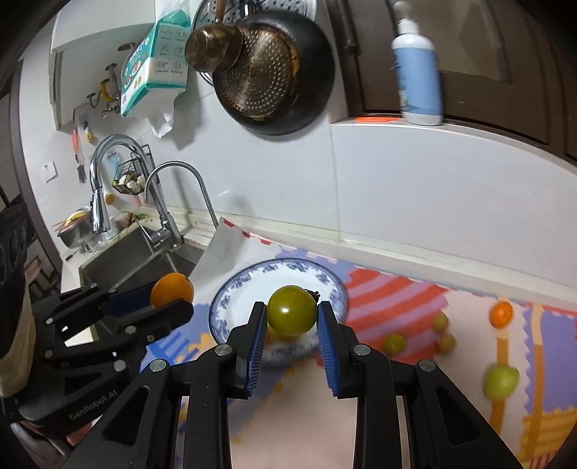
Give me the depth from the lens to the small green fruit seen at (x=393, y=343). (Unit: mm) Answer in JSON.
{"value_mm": 237}

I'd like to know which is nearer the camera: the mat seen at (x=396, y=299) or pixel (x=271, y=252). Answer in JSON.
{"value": "mat seen at (x=396, y=299)"}

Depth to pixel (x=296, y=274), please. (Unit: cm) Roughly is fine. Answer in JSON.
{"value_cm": 40}

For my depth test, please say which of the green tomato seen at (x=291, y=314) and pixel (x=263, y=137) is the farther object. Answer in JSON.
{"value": "pixel (x=263, y=137)"}

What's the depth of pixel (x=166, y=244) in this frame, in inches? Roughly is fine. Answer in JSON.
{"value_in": 24}

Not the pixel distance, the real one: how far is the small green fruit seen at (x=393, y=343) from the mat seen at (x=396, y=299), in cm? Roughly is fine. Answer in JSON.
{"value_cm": 9}

